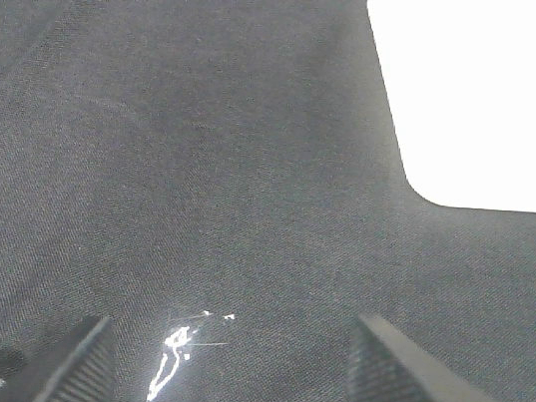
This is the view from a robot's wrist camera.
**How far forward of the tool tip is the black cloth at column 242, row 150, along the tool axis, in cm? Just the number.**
33.7

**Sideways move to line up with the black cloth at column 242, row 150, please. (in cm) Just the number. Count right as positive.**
+1.7

